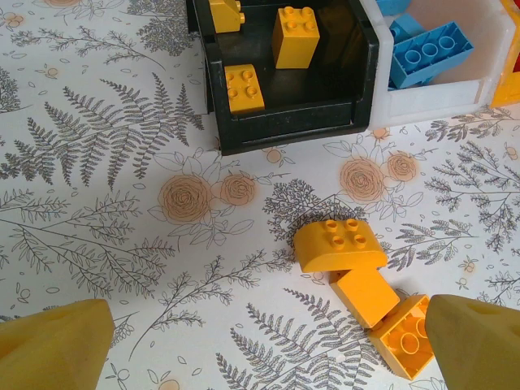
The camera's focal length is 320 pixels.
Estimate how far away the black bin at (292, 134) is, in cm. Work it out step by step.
True span ≈ 12.2 cm
Edge pixels: (206, 78), (379, 47)
Span in the image = √((379 - 206)² + (78 - 47)²) = 176 px
Depth = focal length × true span / span in the image = 320 × 12.2 / 176 = 22.2 cm
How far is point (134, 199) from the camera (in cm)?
23.8
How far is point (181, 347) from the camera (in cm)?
20.9
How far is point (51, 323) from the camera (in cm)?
7.5
